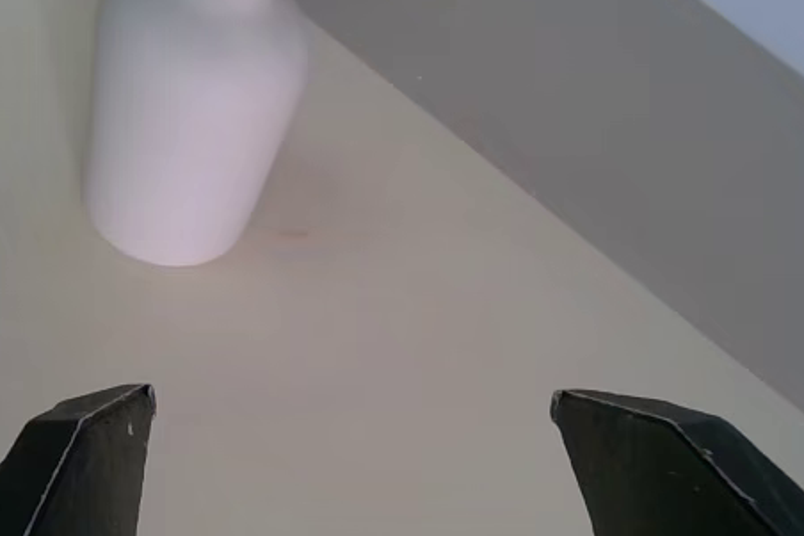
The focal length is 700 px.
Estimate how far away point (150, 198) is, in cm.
27.9
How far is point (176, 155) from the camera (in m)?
0.259
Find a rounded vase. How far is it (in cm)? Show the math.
Position in the image: (192, 91)
Edges: (92, 79), (302, 94)
Size in pixels = sqrt((302 - 92)**2 + (94 - 79)**2) = 211 px
Actual size ~ 7.7 cm
Distance = focal length * actual size / size in pixels = 700 * 7.7 / 211 = 25.5 cm
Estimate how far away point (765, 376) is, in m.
0.451
